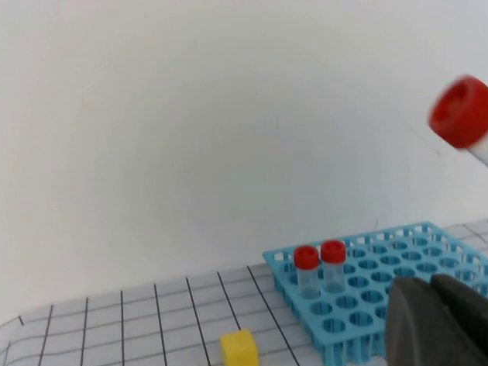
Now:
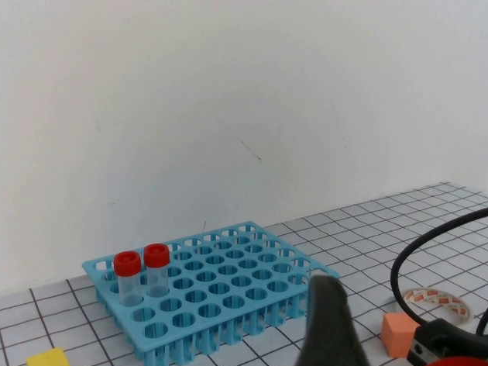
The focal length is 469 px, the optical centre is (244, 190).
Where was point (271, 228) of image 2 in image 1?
[450, 229]
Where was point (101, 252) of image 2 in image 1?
[277, 244]
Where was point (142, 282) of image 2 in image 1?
[319, 277]
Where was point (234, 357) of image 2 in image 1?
hidden
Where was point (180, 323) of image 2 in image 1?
[357, 322]
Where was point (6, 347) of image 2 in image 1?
[201, 323]
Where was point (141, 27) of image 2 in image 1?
[322, 30]
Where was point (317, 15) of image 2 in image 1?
out of view
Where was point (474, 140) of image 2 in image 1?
out of view
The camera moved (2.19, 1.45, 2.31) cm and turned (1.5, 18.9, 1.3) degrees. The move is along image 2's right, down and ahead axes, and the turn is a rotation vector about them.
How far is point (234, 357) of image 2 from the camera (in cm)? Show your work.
Same point in image 1: hidden, so can't triangulate
Estimated depth ≈ 54.6 cm
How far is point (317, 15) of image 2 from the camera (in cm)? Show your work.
Same point in image 1: out of view, so can't triangulate
Estimated depth ≈ 78.9 cm
